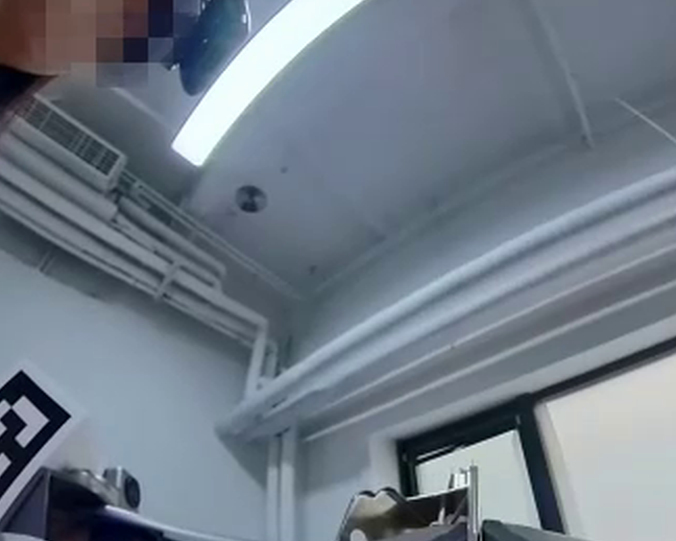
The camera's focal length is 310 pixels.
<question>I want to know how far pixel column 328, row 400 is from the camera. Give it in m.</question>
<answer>1.820m</answer>
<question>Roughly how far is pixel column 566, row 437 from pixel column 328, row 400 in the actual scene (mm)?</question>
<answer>1381mm</answer>
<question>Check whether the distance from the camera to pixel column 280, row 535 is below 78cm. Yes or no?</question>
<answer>no</answer>
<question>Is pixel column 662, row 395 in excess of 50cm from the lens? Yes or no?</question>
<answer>yes</answer>
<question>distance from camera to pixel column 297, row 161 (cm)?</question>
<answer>231.3cm</answer>
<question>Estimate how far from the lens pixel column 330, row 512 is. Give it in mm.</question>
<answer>1680mm</answer>
